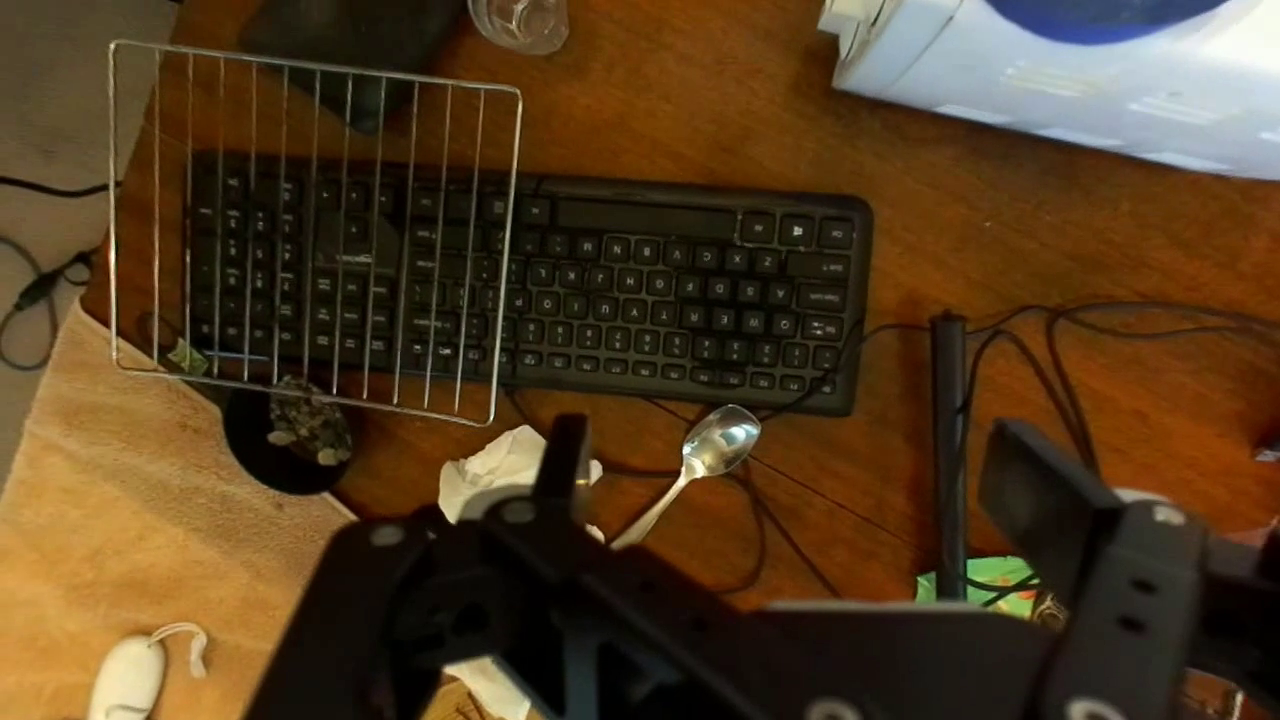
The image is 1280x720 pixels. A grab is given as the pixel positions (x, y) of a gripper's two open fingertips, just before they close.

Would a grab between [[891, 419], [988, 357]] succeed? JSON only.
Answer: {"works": true}

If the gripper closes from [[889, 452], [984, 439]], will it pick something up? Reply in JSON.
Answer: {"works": true}

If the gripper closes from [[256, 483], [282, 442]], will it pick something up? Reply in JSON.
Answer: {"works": true}

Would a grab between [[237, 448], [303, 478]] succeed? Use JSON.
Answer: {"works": false, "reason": "finger_hits_object"}

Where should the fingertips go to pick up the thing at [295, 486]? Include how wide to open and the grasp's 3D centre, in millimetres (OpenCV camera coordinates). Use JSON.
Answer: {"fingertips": [[248, 486], [293, 439]], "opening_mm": 52, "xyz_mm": [-263, 70, 514]}

